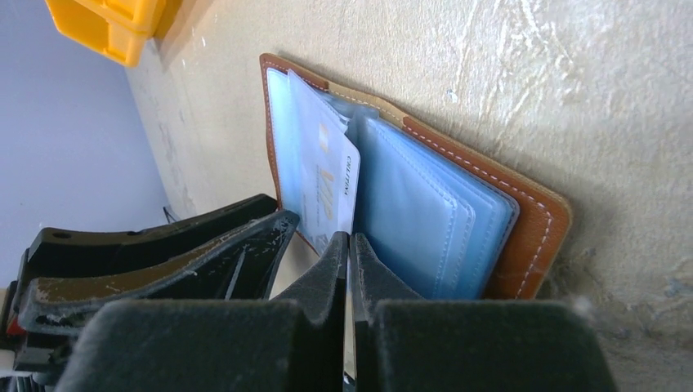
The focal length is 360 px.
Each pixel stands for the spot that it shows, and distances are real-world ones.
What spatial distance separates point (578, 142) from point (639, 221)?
0.021 meters

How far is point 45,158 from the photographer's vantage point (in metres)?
0.611

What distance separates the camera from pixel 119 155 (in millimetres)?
676

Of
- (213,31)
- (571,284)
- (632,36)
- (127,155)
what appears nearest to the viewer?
(632,36)

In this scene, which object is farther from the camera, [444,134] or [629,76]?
[444,134]

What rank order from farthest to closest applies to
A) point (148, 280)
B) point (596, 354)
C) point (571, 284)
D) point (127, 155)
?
point (127, 155), point (148, 280), point (571, 284), point (596, 354)

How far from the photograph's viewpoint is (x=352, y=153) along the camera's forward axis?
128 mm

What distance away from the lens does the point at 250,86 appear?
0.217m

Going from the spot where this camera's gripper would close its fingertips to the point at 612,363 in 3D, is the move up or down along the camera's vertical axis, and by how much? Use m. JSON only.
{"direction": "down", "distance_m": 0.027}

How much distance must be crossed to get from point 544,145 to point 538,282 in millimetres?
35

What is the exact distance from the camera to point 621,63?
0.232 feet

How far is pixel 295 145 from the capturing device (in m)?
0.175

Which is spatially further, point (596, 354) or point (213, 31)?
point (213, 31)

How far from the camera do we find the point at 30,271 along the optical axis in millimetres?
164

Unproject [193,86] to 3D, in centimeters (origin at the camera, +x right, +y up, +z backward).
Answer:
(-14.3, 10.3, -31.4)

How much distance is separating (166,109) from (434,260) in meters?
0.434

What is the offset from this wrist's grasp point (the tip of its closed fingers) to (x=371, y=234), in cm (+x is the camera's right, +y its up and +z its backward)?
(0.9, 0.2, 0.9)

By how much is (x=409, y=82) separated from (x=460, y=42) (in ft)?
0.075

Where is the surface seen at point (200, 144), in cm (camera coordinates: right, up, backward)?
(-15.4, 5.8, -35.8)

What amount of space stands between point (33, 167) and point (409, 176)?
75.4cm

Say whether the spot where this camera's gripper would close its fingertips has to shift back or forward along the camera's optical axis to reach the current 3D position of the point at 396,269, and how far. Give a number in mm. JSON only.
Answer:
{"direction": "back", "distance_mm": 18}

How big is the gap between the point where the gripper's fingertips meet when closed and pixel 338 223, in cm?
1.0

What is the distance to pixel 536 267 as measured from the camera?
0.297ft

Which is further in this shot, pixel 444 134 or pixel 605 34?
pixel 444 134

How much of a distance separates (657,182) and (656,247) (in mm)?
14

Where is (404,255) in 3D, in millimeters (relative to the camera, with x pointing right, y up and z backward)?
(18, -19, -125)

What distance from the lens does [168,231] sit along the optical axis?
0.648 ft
